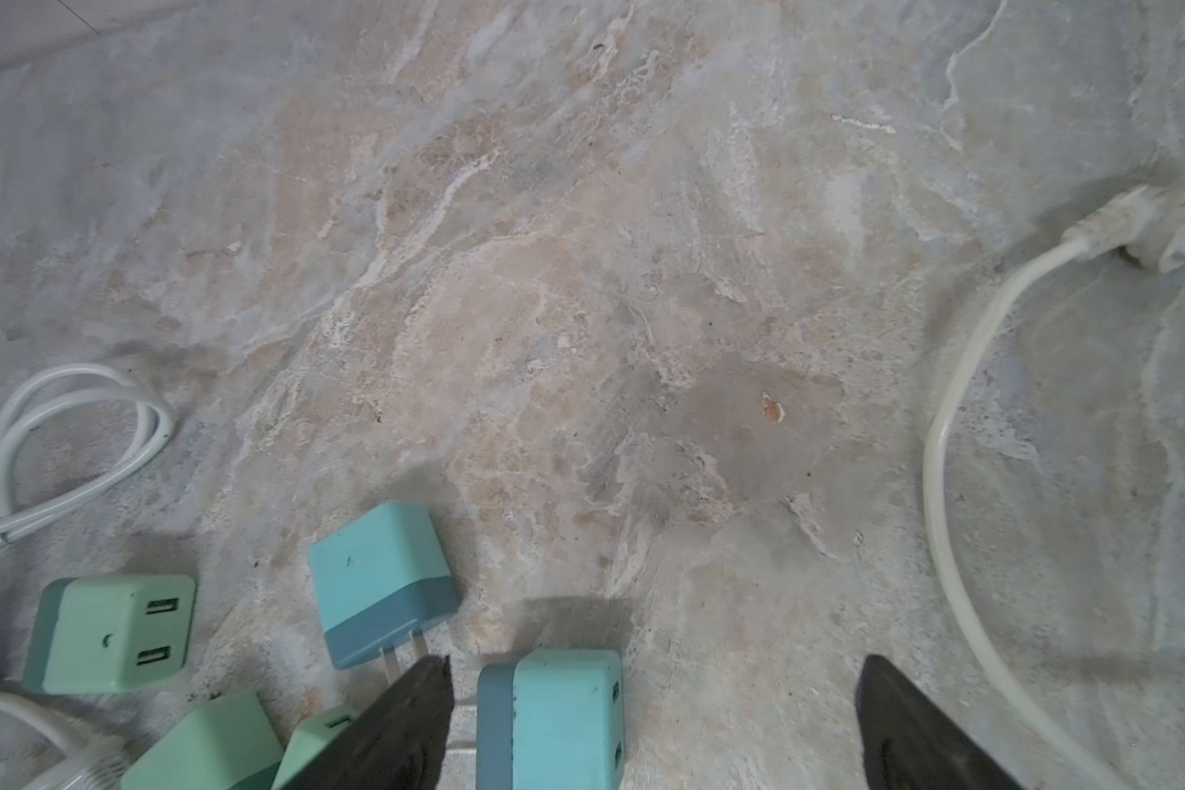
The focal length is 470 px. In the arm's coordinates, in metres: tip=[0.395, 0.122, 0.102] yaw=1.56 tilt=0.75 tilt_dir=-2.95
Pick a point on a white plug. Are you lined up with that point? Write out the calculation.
White plug: pixel (1159, 227)
Spot straight below the gripper: (679, 621)
Error right in the picture ~ 0.168 m
Error up in the picture ~ 0.121 m
Picture right, in the arm's axes = (cos(yaw), sin(yaw)) = (cos(1.56), sin(1.56)) = (0.011, 1.000)
Picture up, in the arm's axes = (-sin(yaw), cos(yaw)) = (-1.000, 0.011)
Move = error right * picture right + error up * picture up = 0.168 * (0.011, 1.000) + 0.121 * (-1.000, 0.011) = (-0.119, 0.169) m
Target = tip + move = (0.395, 0.122) + (-0.119, 0.169) = (0.276, 0.291) m
Distance to move = sqrt((-0.119)**2 + 0.169**2) = 0.207 m
Lined up (within 0.02 m)? 0.207 >= 0.02, so no
